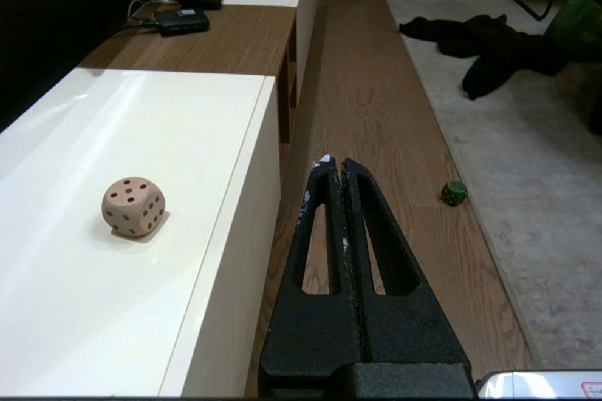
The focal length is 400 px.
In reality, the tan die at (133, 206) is 6.2 centimeters wide.
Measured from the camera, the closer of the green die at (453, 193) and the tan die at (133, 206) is the tan die.
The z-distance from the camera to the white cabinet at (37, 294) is 36.7 centimeters.
